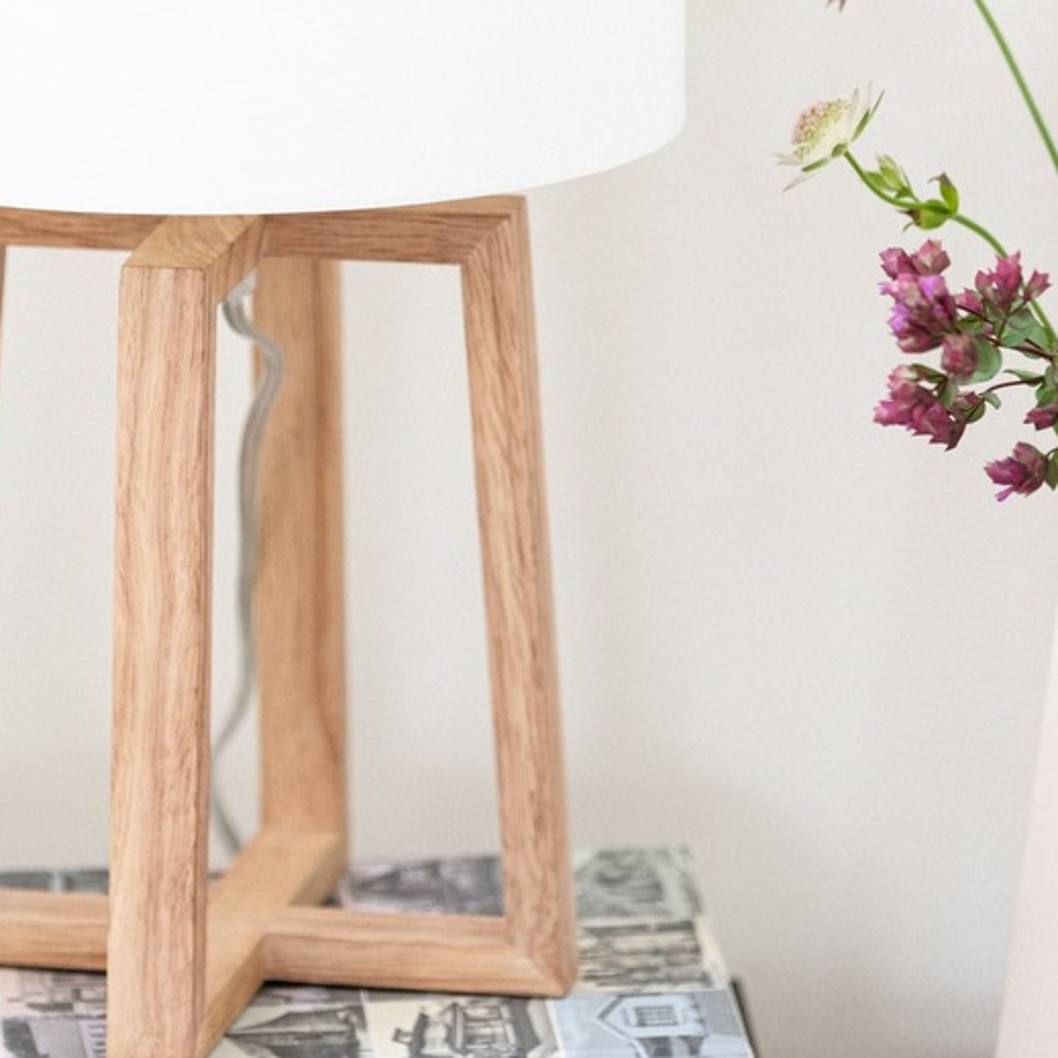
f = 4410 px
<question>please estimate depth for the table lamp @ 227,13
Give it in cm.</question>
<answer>Around 111.4 cm.</answer>
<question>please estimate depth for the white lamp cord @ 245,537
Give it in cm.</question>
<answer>Around 136.8 cm.</answer>
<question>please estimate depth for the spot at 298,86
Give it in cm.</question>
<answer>Around 111.8 cm.</answer>
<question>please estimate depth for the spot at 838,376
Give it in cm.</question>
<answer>Around 143.0 cm.</answer>
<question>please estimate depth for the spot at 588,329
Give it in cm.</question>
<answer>Around 143.6 cm.</answer>
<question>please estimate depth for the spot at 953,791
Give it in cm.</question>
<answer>Around 146.0 cm.</answer>
